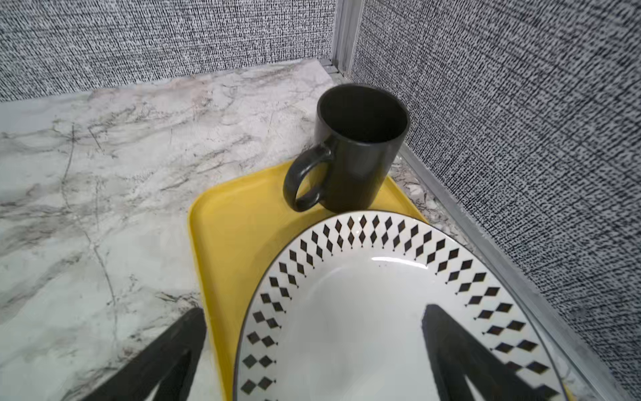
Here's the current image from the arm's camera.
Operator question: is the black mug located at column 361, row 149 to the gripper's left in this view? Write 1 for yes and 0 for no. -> 0
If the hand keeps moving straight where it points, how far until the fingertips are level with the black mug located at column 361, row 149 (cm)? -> About 11.2 cm, forward only.
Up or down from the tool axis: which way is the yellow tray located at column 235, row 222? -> It's down.
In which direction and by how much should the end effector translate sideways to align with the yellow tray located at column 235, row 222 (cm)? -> Maybe 8.1 cm to the left.
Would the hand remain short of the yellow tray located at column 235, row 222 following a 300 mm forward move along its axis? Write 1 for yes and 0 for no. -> 0
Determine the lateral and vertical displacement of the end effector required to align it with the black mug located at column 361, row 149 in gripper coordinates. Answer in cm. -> You'd move 3.7 cm to the right and 3.9 cm up.
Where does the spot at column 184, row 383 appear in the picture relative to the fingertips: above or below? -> In the picture, the spot at column 184, row 383 is below the fingertips.
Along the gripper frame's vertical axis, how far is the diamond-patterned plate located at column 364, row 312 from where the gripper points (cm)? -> Go 7.6 cm down.
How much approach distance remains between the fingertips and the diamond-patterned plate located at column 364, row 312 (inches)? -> 2.5 in in the pointing direction.
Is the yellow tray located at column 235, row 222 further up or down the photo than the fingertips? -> In the photo, the yellow tray located at column 235, row 222 appears further up.
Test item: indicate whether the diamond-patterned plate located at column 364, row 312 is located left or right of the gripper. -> right
